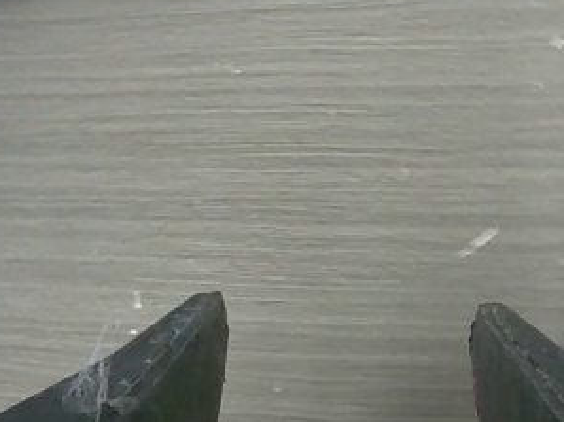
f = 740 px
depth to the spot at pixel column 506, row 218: 0.376 m
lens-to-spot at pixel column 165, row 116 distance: 0.448 m
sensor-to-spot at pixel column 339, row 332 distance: 0.379 m
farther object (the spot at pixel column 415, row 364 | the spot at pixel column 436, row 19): the spot at pixel column 436, row 19
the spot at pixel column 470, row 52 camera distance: 0.412 m
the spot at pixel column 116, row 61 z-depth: 0.470 m
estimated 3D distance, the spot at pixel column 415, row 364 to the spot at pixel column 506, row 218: 0.089 m
